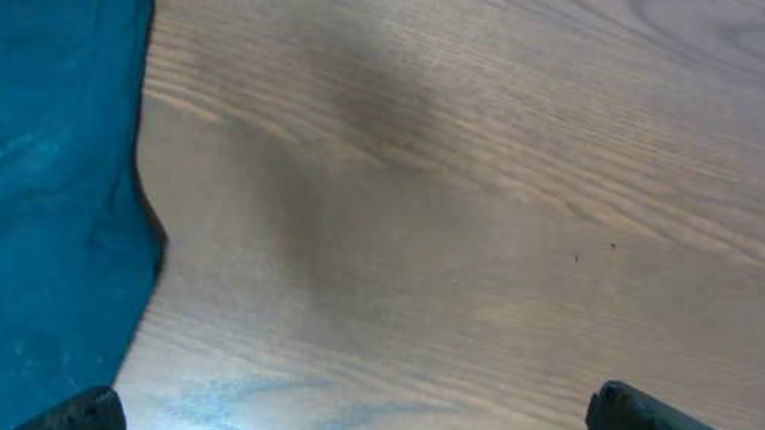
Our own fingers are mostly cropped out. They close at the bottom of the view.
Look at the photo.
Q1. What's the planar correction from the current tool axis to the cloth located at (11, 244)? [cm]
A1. Left: 24.5 centimeters and down: 8.7 centimeters

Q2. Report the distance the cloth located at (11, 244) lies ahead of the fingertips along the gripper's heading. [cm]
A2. 23.9 centimeters

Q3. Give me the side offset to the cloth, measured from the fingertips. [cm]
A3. Left: 24.5 centimeters

